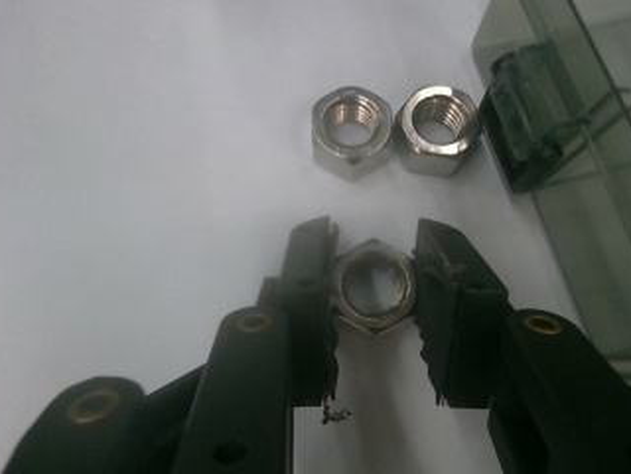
Query: Can you estimate how wide the steel nut at x=350, y=105 actually is? Use millimetres.
Result: 20 millimetres
Query: distance from camera to the steel nut at x=350, y=105? Use millimetres.
Result: 115 millimetres
